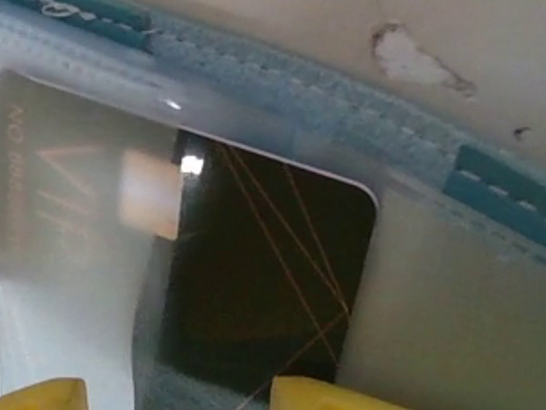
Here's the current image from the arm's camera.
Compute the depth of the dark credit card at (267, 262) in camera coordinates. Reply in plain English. Looks like 0.088 m.
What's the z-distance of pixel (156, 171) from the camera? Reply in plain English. 0.091 m from the camera.
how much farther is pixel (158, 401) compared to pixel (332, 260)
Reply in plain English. Looks like 0.022 m.
